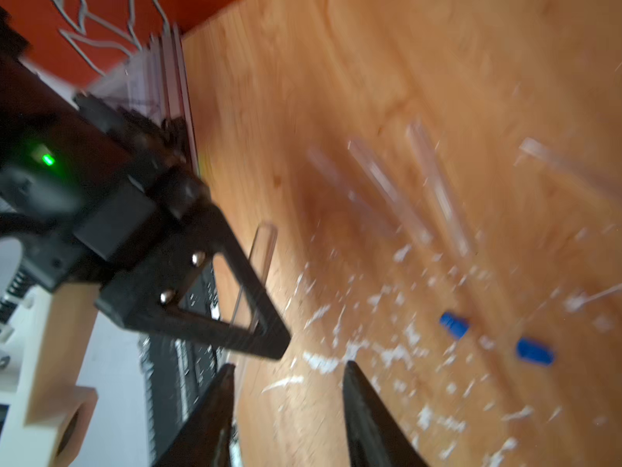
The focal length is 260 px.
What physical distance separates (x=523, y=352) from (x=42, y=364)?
1.065 ft

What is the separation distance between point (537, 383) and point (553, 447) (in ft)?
0.140

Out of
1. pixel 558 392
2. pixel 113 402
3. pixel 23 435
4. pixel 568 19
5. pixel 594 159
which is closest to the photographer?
pixel 23 435

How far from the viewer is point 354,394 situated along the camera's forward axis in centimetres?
8.7

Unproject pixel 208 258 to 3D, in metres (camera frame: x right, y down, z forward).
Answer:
(-0.054, 0.012, 0.132)

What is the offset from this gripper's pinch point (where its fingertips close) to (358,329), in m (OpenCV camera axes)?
(0.056, 0.045, 0.188)

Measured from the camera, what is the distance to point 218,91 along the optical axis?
414mm

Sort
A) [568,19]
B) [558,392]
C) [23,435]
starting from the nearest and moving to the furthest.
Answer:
[23,435]
[558,392]
[568,19]

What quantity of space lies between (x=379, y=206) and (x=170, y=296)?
24.2 centimetres

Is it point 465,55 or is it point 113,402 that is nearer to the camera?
point 465,55

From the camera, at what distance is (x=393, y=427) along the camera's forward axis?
0.230ft

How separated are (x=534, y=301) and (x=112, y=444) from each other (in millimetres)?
507

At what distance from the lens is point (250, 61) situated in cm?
40.9

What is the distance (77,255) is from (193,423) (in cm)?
8.5

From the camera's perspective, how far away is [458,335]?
10.03 inches

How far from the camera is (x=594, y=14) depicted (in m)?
0.292

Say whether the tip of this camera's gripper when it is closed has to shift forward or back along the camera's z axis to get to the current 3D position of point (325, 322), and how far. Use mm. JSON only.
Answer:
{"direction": "forward", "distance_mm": 197}

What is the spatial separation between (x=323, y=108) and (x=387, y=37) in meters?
0.120

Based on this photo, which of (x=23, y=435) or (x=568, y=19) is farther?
(x=568, y=19)

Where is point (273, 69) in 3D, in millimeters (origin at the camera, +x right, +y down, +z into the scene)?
(-59, -234, 392)

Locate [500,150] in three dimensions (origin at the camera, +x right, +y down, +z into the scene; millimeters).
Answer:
(194, -80, 287)

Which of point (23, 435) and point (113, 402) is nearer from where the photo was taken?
point (23, 435)

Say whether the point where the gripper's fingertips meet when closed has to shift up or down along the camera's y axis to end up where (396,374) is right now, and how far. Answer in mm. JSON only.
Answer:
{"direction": "down", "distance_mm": 80}

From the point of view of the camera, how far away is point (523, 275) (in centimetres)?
25.9

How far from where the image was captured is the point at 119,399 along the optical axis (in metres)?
0.337

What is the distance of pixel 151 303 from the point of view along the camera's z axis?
11.2 centimetres

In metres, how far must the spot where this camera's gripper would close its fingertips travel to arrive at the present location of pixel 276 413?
0.233
